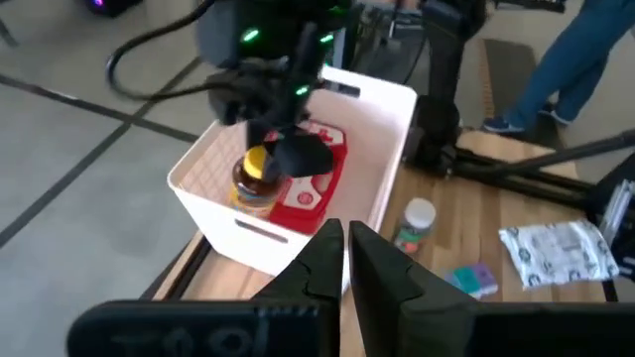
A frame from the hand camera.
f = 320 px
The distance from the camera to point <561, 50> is 1.7 m.
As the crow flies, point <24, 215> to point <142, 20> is 2.1 m.
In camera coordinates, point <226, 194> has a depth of 0.6 m.
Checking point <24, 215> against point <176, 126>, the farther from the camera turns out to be point <176, 126>.
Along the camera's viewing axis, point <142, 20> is 2.9 m out.
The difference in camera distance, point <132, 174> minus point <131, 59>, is -0.7 m.
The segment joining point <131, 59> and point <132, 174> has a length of 1.2 m.
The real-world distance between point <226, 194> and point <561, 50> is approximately 1.9 m.
